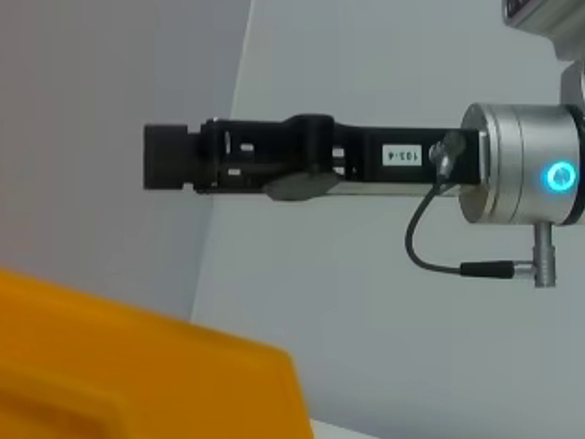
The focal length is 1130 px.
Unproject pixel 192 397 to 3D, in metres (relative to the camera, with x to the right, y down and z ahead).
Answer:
(-0.048, 0.086, 0.551)

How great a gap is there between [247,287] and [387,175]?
1.274 feet

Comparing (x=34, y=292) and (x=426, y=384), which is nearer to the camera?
(x=34, y=292)

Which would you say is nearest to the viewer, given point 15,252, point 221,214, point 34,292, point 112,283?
point 34,292

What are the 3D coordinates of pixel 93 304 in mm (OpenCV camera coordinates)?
(-99, 43, 578)

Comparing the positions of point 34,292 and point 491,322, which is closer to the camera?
point 34,292

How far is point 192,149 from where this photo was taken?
1.792 ft

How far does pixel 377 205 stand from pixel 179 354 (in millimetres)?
366

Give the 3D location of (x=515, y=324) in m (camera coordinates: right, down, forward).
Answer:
(0.171, 0.081, 0.857)

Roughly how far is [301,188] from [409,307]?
0.35 meters

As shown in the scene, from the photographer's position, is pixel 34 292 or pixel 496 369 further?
pixel 496 369

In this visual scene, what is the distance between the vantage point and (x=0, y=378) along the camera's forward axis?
0.44 metres

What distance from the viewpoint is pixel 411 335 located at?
2.901 feet

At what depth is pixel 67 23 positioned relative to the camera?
2.264ft

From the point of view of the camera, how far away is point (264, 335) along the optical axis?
0.92 m

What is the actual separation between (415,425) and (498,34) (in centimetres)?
31.1

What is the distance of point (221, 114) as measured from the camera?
0.91 metres

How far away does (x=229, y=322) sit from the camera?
0.93 m

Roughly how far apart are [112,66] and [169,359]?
0.26 m

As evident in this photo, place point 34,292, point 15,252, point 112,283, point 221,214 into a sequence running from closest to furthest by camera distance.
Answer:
point 34,292 < point 15,252 < point 112,283 < point 221,214

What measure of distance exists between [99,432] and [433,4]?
1.779 ft

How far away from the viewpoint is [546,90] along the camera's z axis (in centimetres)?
84.5

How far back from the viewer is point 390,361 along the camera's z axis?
89.0cm
